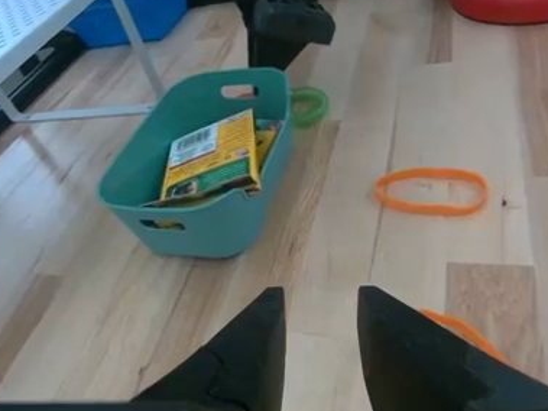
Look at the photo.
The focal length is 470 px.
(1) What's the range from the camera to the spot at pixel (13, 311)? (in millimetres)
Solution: Around 335 mm.
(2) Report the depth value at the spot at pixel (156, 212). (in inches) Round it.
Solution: Around 11 in.
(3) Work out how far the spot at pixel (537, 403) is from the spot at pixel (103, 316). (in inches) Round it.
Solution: Around 12 in.
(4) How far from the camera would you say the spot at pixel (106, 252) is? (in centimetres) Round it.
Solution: Around 35 cm.
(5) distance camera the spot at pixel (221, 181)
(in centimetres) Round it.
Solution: Around 30 cm.
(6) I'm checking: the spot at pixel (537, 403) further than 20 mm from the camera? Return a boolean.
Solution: True
